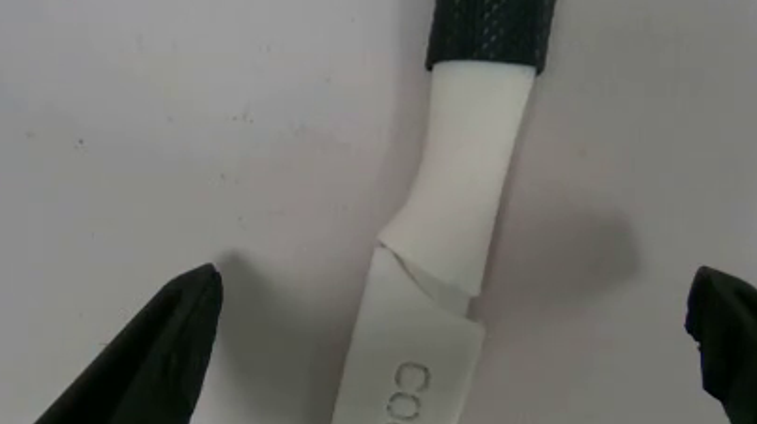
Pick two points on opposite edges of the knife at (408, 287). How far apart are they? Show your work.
Physical span ≈ 2.1 cm
Edges: (369, 278), (470, 302)
Span in the image = √((470 − 369)² + (302 − 278)²) = 104 px
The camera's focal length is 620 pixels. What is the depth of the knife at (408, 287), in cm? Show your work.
Distance from the camera = focal length × physical span ÷ span in the image = 620 × 2.1 ÷ 104 = 12.5 cm
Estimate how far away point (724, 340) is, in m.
0.108
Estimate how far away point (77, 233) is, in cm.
13.0
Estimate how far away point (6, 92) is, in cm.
12.1
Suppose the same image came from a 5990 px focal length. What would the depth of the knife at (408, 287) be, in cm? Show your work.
Distance from the camera = focal length × physical span ÷ span in the image = 5990 × 2.1 ÷ 104 = 121.0 cm
